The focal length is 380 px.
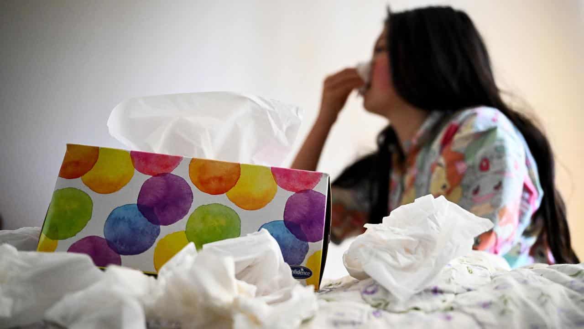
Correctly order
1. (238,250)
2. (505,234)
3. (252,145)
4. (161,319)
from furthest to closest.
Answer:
(505,234), (252,145), (238,250), (161,319)

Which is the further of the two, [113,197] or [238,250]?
[113,197]

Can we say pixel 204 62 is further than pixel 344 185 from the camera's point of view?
No

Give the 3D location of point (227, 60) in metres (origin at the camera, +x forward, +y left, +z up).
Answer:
(0.93, 0.16, 0.26)

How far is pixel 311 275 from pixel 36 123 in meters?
0.47

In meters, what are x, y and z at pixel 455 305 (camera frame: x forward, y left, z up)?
(0.24, -0.10, -0.09)

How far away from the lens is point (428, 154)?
86 cm

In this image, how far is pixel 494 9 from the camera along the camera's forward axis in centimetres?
136

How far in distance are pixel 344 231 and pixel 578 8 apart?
119 cm

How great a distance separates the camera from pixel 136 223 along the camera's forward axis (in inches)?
13.2

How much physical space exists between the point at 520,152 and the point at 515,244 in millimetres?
192

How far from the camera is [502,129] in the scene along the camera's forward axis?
692mm

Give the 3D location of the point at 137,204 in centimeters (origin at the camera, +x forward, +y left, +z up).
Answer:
(34, 14, -4)

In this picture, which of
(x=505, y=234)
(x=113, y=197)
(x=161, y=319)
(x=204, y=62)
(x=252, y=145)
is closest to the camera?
(x=161, y=319)

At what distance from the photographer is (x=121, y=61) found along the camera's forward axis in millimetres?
666

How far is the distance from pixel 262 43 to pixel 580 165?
3.85 ft

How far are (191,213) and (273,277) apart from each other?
0.11 meters

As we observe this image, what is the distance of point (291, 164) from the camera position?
1.09 meters

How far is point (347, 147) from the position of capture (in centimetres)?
124

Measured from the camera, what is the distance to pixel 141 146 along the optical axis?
1.42 feet

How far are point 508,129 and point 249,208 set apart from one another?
583 mm

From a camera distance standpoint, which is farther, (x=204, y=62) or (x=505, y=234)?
(x=204, y=62)

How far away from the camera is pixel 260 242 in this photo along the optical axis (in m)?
0.27
